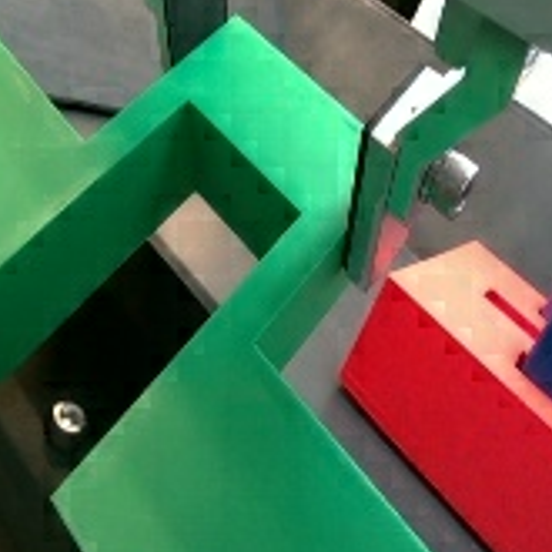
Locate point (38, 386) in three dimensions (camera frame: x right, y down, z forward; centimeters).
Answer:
(-7.4, 2.6, 15.8)

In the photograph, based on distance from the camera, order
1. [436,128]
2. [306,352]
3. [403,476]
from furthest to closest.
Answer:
1. [306,352]
2. [403,476]
3. [436,128]

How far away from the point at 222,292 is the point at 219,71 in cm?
14.0

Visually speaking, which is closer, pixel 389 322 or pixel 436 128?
pixel 436 128

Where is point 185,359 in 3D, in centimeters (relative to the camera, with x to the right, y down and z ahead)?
(-1.9, 1.3, 11.1)

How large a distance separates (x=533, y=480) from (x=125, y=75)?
0.32m

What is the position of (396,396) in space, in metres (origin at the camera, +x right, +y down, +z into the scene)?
(0.058, 0.044, 0.256)

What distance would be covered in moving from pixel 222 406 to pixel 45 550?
58 mm

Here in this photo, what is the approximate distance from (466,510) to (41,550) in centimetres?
18.9

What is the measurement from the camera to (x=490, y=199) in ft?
1.70

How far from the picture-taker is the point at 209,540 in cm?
9.7

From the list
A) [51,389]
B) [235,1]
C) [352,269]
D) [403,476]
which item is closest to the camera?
[352,269]

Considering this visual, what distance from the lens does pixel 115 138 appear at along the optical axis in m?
0.14

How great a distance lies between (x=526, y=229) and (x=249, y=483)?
47.2 cm

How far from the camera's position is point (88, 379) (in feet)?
0.56

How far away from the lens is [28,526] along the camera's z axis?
0.13m

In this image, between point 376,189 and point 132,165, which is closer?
point 376,189

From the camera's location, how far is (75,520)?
3.81 inches

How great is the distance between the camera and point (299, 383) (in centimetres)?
25.8

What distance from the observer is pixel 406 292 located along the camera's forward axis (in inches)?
9.85

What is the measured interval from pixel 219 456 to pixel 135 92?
0.33 meters

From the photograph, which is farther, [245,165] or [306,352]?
[306,352]

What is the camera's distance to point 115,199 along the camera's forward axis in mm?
139
